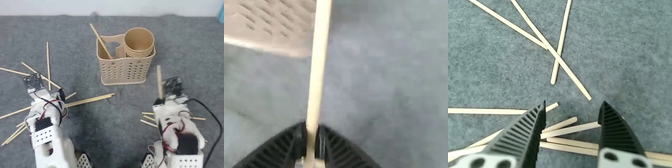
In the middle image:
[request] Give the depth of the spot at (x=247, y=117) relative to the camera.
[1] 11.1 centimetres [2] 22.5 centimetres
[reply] [2] 22.5 centimetres
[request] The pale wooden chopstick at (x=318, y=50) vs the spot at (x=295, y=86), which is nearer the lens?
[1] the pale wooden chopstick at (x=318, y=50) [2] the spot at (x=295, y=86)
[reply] [1] the pale wooden chopstick at (x=318, y=50)
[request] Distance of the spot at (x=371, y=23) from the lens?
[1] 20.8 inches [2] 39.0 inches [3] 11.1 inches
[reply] [3] 11.1 inches
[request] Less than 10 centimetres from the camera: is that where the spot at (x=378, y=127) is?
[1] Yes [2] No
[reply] [2] No
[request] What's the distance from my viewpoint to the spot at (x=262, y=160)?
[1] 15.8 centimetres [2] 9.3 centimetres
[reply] [2] 9.3 centimetres
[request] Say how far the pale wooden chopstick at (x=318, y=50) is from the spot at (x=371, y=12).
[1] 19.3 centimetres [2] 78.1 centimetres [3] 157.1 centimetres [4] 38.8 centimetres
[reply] [1] 19.3 centimetres
